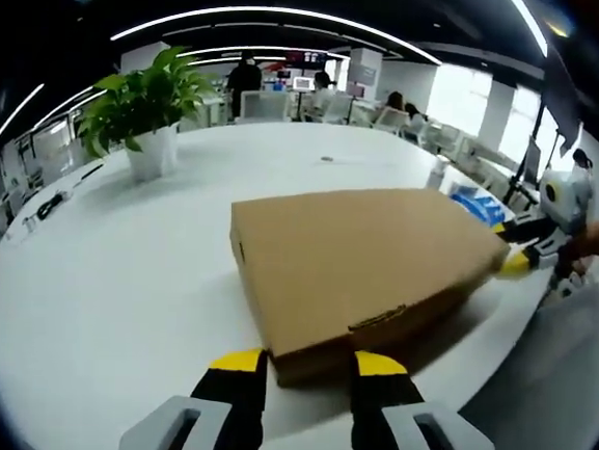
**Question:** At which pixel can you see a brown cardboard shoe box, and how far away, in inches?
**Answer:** (x=365, y=263), 5.2 inches

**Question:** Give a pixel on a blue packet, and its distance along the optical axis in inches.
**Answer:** (x=479, y=204), 16.1 inches

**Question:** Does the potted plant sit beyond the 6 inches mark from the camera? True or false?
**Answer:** true

